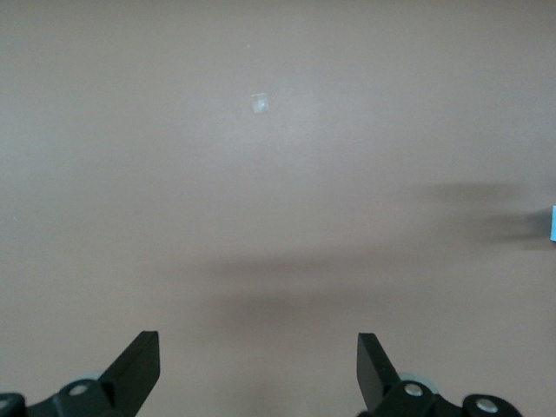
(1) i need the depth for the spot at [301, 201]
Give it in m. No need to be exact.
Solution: around 0.57 m
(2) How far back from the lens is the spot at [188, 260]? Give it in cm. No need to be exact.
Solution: around 59 cm
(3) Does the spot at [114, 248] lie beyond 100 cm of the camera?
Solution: no
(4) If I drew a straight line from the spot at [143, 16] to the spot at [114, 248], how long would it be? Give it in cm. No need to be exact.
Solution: around 39 cm
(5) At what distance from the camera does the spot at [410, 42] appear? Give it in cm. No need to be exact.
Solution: around 53 cm
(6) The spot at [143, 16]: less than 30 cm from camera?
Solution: no
